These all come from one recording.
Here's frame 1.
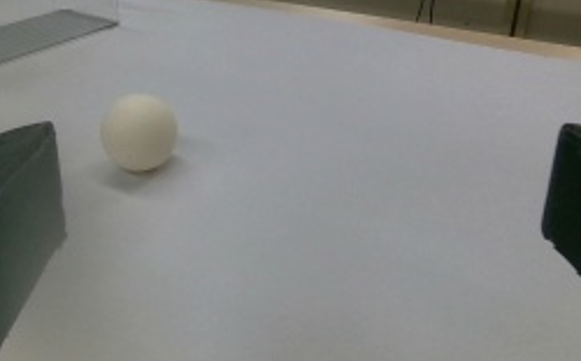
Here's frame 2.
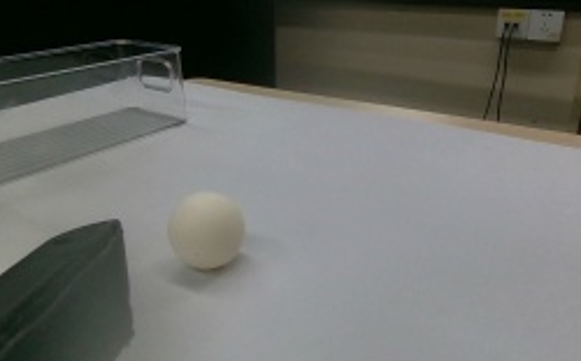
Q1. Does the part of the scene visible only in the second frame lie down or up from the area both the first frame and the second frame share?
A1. up

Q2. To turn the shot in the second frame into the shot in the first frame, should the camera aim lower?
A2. yes

